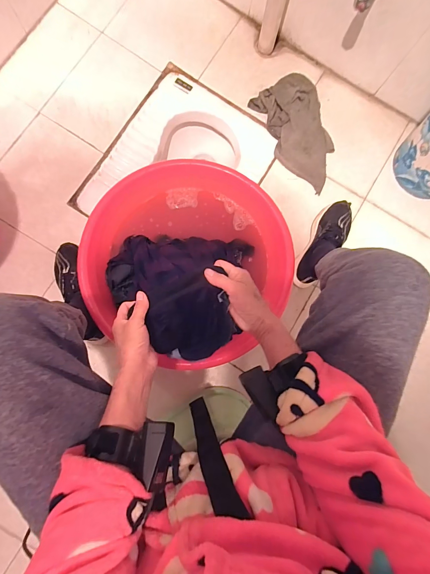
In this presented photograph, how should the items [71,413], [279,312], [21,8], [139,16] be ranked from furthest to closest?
[139,16] > [21,8] > [279,312] > [71,413]

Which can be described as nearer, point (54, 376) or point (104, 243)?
point (54, 376)

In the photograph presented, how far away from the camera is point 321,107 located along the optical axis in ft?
2.99

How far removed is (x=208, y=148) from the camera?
106.5 cm

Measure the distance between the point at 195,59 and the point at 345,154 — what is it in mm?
543

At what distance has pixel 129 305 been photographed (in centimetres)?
46.5

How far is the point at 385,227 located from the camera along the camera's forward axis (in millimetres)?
875

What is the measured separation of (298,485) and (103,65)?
3.636ft

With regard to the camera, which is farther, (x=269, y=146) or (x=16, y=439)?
(x=269, y=146)

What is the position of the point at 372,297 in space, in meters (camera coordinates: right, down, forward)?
(0.194, 0.013, 0.360)

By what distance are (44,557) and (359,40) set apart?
3.963 feet

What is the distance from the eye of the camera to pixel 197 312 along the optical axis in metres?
0.48

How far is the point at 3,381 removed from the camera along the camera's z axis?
28.1 centimetres

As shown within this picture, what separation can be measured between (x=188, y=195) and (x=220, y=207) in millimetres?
87

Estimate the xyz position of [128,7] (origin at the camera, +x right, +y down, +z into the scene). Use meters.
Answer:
(-0.264, -0.850, 0.889)

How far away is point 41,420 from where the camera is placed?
29.9 cm

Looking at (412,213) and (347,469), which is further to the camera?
(412,213)

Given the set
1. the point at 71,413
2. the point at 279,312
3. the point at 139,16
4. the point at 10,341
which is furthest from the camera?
the point at 139,16

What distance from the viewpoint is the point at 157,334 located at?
0.46 meters

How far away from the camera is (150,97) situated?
87.4cm

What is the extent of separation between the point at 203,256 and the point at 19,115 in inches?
27.13

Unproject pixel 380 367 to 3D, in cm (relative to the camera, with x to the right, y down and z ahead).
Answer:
(20.0, 9.7, 35.2)

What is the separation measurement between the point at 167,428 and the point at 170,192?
1.891 ft
